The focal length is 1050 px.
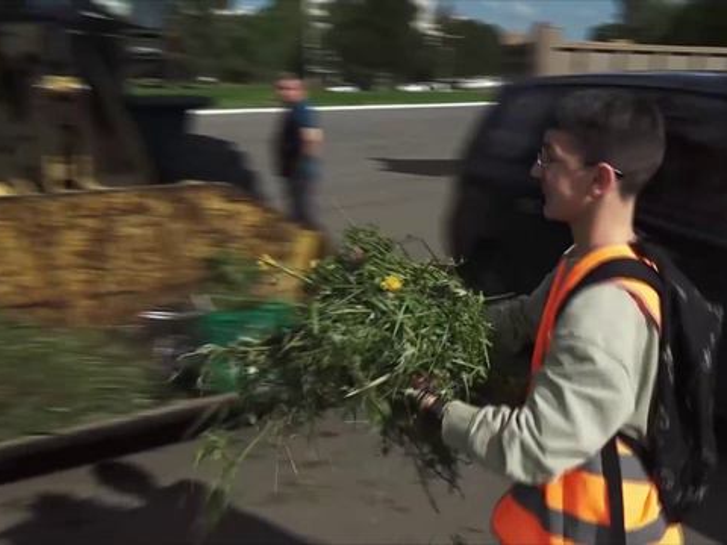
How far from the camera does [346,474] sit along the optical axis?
4620mm

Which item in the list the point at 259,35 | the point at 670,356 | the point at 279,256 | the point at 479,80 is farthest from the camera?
the point at 479,80

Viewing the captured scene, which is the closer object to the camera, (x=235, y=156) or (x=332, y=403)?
(x=332, y=403)

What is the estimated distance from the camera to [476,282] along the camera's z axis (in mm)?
2947

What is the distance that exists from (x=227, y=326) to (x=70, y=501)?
1309 mm

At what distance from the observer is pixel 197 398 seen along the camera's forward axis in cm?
430

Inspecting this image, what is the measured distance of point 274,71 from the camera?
41.5m

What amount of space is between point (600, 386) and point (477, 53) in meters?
51.4

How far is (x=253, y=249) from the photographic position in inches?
211

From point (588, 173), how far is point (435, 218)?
1017cm

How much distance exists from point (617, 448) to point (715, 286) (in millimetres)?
2797

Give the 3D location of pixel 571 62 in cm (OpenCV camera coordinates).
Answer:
(198, -199, 988)

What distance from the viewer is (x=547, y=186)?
6.11 ft

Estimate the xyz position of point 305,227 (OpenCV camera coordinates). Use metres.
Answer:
(-0.31, -0.24, 5.63)

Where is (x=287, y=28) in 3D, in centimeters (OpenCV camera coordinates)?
(-307, -984, 4231)

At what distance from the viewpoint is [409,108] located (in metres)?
31.5

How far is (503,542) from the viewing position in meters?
2.01

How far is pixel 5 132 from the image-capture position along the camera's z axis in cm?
756

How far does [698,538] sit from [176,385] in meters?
2.21

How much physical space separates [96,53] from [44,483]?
13.6 ft

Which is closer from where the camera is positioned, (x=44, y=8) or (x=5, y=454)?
(x=5, y=454)

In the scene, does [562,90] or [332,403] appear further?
[562,90]

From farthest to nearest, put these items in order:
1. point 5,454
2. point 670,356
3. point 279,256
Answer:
point 279,256 → point 5,454 → point 670,356
